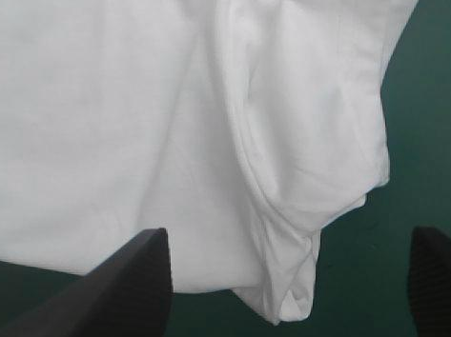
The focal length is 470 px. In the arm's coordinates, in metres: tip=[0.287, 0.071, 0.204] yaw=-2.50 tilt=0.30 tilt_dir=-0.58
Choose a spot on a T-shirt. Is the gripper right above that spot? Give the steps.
T-shirt: at (179, 81)
Going straight down, the gripper lands at: (307, 185)
Gap right in the picture ≈ -0.068 m
Gap up in the picture ≈ 0.051 m
Picture right, in the arm's axes = (cos(yaw), sin(yaw)) = (cos(-2.50), sin(-2.50)) = (-0.801, -0.598)
Picture up, in the arm's axes = (-sin(yaw), cos(yaw)) = (0.598, -0.801)
Move = gap right × picture right + gap up × picture up = -0.068 × (-0.801, -0.598) + 0.051 × (0.598, -0.801) = (0.085, 0.000) m
Goal = tip + move = (0.287, 0.071) + (0.085, 0.000) = (0.372, 0.071) m
Length of the move = √(0.085² + 0.000²) = 0.085 m
Lined up (within 0.02 m)? 0.085 ≥ 0.02, so no
